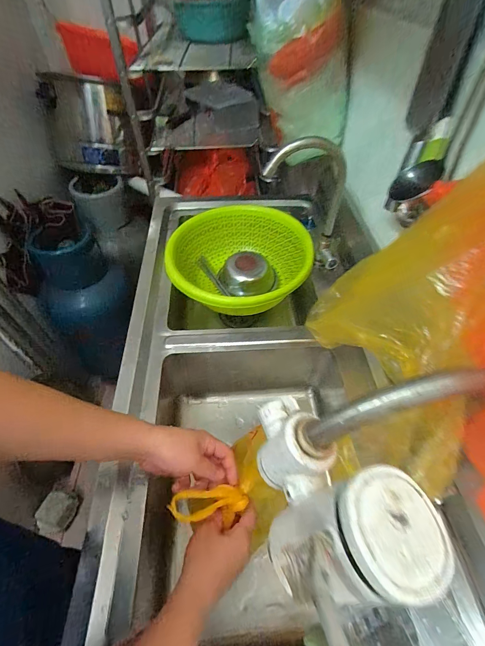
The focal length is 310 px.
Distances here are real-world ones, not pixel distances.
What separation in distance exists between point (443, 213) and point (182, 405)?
0.60m

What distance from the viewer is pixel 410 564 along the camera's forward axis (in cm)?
15.1

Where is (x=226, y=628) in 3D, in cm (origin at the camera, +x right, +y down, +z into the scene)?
(-2.5, 47.5, 47.9)

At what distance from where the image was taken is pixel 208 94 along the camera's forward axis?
44.85 inches

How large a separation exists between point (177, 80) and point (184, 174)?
1.020 feet

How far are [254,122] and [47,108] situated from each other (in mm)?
864

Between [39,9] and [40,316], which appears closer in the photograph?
[40,316]

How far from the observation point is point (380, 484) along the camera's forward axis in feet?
0.57

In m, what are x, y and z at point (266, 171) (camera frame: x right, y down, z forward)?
(0.043, -0.272, 0.554)

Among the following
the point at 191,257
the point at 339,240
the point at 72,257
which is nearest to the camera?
the point at 339,240

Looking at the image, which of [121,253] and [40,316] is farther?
[121,253]

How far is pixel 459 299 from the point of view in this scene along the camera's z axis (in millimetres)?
246

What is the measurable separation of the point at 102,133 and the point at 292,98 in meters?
0.95

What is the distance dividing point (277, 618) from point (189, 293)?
1.901 feet

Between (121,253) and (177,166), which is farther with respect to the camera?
(121,253)

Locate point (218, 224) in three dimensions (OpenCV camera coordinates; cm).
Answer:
(-6.7, -27.8, 87.0)

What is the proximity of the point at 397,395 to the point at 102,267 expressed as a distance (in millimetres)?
1113

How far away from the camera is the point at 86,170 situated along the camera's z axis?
1234 millimetres

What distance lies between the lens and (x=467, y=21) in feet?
1.25

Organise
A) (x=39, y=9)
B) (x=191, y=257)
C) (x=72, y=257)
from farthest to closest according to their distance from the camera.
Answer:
(x=39, y=9) → (x=72, y=257) → (x=191, y=257)

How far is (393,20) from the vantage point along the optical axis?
0.61 m

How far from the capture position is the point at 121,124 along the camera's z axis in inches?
48.01

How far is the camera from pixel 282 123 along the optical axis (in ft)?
2.46
